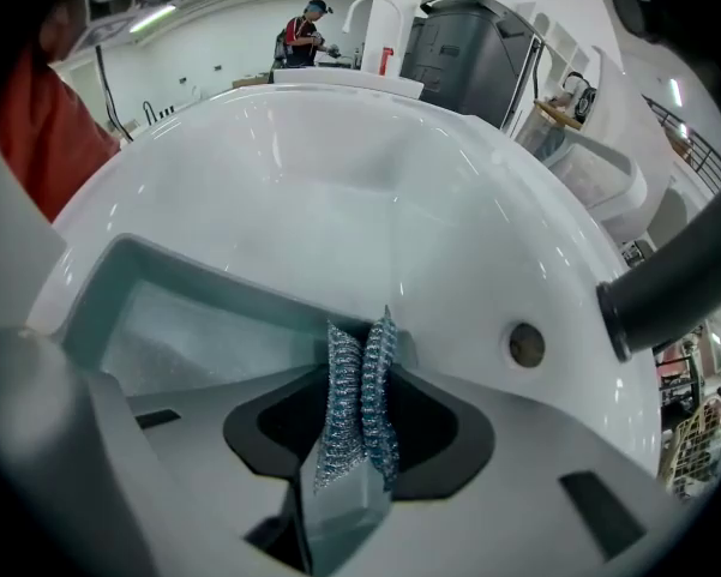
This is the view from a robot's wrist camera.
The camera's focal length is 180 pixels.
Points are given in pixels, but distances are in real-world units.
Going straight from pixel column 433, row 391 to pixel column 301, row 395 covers 0.057 meters.
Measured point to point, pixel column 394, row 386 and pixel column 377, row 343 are 0.025 meters apart.
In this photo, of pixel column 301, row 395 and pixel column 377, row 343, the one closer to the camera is pixel column 301, row 395.
